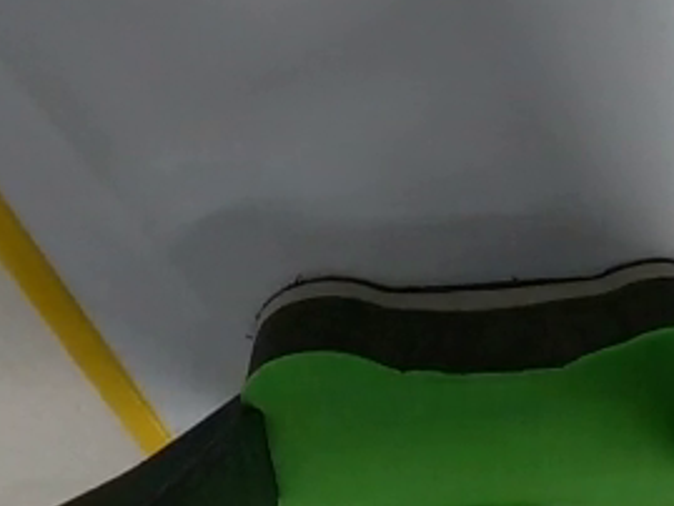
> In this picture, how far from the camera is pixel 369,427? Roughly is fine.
139 mm
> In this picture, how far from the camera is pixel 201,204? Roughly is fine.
141 mm
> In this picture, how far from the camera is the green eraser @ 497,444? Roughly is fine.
139 mm
